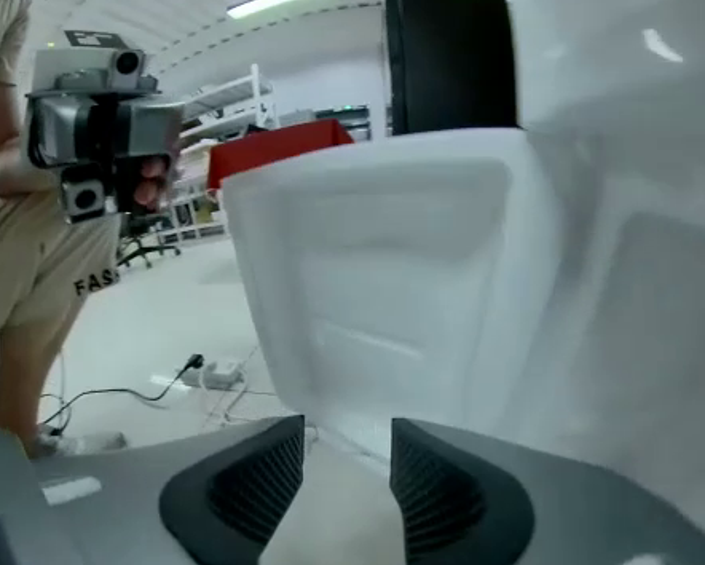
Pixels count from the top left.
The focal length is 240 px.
**Question:** Please tell me the depth of the white cabinet door located at (367,284) as seen from the camera.
**Answer:** 21.2 cm

**Question:** Let me know the depth of pixel (354,326).
**Answer:** 24.0 cm

**Question:** Distance from pixel (176,237) to pixel (142,312)?
**Answer:** 245.4 cm

**Question:** Depth to pixel (142,312), please.
**Answer:** 89.9 cm

**Question:** Can you measure pixel (157,452) to the white cabinet door located at (367,284)?
**Answer:** 18.3 cm

**Question:** How far is pixel (431,490) to pixel (354,326)?
**Answer:** 17.8 cm

